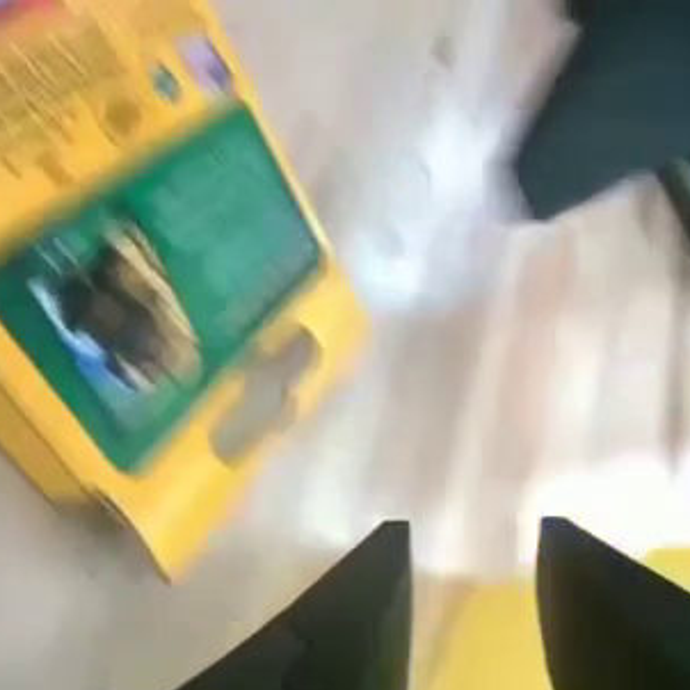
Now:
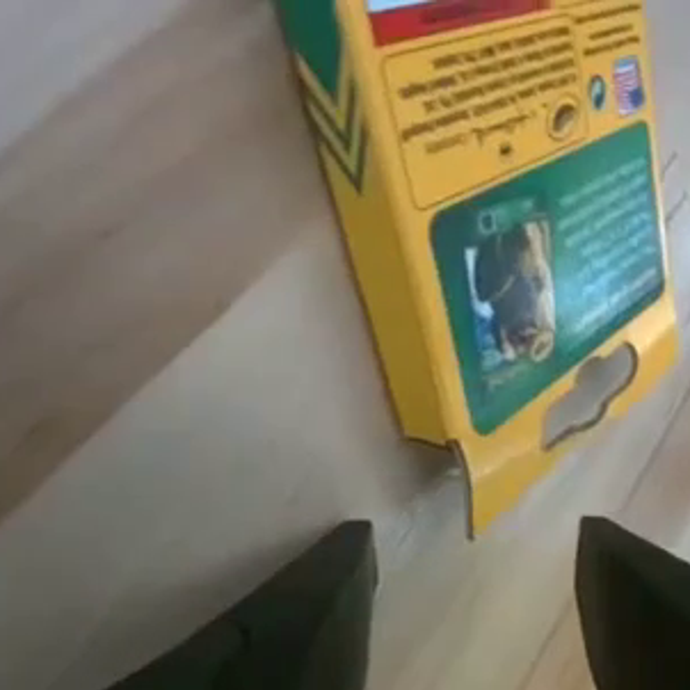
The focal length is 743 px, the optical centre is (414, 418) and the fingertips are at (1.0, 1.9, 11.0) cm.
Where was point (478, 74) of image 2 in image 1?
out of view
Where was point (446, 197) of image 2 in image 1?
out of view
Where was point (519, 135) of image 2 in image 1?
[64, 148]
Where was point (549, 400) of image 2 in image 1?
[213, 416]
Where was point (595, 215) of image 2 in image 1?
[204, 205]
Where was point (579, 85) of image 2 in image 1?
[131, 77]
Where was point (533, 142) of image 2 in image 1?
[87, 151]
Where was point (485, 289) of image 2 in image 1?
[78, 321]
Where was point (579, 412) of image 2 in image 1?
[259, 416]
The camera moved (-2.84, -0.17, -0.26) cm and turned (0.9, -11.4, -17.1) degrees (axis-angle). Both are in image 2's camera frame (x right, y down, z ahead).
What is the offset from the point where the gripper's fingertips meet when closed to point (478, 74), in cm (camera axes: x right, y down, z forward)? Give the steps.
Same point in image 1: out of view, so can't triangulate
Depth ≈ 9.6 cm
Right of the camera = (x - centre x) · depth / focal length = (478 - 414) · 9.6 / 743 = 0.8 cm
Down from the camera = (y - centre y) · depth / focal length = (74 - 418) · 9.6 / 743 = -4.4 cm
From the fingertips = (right, down, depth) - fingertips = (0.8, -4.4, 9.6) - (1.0, 1.9, 11.0) = (-0.2, -6.3, -1.4) cm
Would the fingertips close on that exact spot? no
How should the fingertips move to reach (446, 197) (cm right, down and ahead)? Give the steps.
Same point in image 1: out of view, so can't triangulate
Depth ≈ 9.5 cm
Right of the camera = (x - centre x) · depth / focal length = (446 - 414) · 9.5 / 743 = 0.4 cm
Down from the camera = (y - centre y) · depth / focal length = (197 - 418) · 9.5 / 743 = -2.8 cm
From the fingertips = (right, down, depth) - fingertips = (0.4, -2.8, 9.5) - (1.0, 1.9, 11.0) = (-0.6, -4.7, -1.5) cm
Would the fingertips close on that exact spot? no
